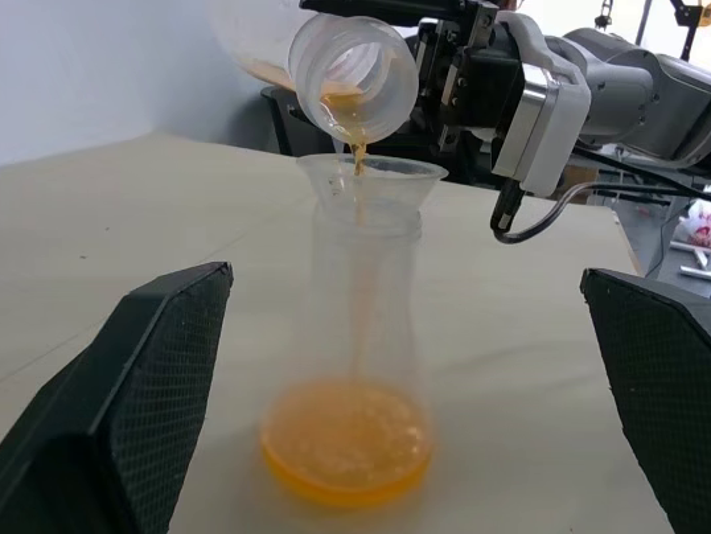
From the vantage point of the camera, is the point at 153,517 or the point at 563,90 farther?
the point at 563,90

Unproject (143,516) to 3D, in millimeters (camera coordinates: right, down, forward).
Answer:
(-26, 31, 66)

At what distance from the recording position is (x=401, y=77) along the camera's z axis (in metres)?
0.219

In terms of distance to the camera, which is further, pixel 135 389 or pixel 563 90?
pixel 563 90

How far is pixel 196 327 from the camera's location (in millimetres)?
83

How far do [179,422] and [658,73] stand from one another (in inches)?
11.22

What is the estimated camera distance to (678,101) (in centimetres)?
26.6

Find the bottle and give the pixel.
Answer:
(360, 328)

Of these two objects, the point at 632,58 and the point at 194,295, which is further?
the point at 632,58

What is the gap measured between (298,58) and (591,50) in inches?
6.33

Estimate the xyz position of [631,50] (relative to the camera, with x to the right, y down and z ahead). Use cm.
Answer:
(14.4, -11.3, 26.0)

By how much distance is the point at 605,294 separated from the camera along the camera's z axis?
0.299 feet

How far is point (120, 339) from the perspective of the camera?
6.7cm

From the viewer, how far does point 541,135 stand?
202 millimetres

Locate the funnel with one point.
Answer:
(373, 181)

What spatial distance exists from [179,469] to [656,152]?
0.301 m

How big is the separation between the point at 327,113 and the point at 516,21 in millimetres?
98

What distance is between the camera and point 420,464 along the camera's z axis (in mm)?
253

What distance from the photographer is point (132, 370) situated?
0.063 m
